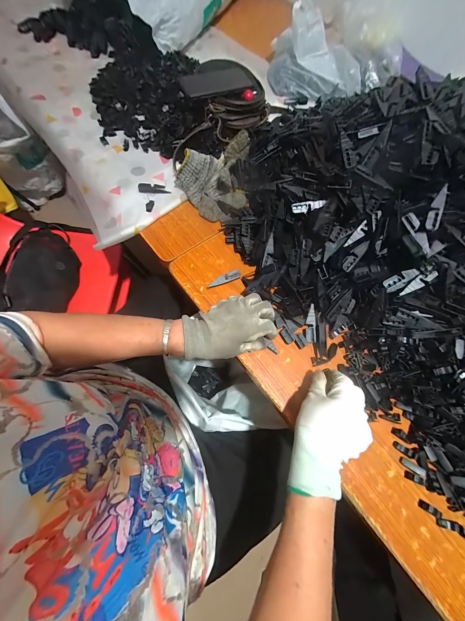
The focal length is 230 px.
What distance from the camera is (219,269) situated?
0.450 meters

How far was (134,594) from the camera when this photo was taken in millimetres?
170

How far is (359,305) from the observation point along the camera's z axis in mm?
397

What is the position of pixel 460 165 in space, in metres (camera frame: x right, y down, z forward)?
(0.322, -0.205, 0.330)

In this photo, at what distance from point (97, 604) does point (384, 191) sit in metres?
0.546

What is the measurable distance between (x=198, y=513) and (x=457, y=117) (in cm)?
67.1

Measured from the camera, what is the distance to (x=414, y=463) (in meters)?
0.347

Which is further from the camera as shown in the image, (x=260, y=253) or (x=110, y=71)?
(x=110, y=71)

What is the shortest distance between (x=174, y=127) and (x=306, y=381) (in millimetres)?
618

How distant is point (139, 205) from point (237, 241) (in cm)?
22.1

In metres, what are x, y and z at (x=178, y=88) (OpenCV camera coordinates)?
(-0.137, -0.560, 0.590)

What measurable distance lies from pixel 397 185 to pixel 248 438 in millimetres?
531

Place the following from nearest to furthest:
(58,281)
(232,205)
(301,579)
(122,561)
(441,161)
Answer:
(122,561)
(301,579)
(441,161)
(232,205)
(58,281)

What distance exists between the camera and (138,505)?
0.225m

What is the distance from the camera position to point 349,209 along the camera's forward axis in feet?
1.243

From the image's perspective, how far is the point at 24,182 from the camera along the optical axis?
94.6 cm

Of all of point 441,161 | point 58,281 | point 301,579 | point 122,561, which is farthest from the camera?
point 58,281

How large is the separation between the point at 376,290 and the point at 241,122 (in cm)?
50.2

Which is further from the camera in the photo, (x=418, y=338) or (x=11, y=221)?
(x=11, y=221)

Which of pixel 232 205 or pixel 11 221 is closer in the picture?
pixel 232 205

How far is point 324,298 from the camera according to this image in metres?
0.404

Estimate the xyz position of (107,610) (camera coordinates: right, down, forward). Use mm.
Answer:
(-85, 205, 160)

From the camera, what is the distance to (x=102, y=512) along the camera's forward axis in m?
0.199
